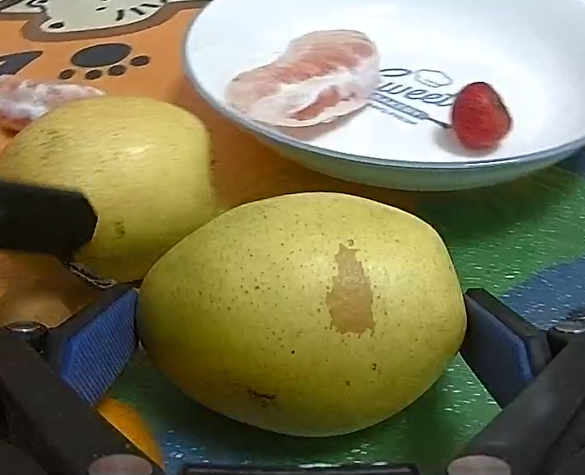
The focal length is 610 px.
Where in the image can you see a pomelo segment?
(34, 99)

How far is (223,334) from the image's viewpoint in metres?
0.116

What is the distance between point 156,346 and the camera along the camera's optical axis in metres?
0.127

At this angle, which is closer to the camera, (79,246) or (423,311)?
(423,311)

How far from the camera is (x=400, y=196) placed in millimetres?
229

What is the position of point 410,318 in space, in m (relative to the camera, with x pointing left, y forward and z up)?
(-0.022, 0.115, -0.016)

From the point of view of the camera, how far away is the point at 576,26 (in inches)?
10.46

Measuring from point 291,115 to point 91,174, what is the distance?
0.289 feet

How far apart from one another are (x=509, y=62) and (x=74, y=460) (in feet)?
0.921

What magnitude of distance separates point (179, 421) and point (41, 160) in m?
0.085

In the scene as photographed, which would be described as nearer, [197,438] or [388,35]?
[197,438]

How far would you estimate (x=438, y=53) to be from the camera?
0.295 meters

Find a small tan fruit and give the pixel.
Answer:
(30,308)

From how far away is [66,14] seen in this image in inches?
15.15

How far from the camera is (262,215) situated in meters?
0.124

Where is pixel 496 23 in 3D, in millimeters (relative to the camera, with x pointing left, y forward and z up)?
(-109, 296, 111)

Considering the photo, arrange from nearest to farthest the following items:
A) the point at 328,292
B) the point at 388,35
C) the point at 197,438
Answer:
the point at 328,292 < the point at 197,438 < the point at 388,35

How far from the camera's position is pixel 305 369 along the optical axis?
0.114 metres

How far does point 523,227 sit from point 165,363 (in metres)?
0.145
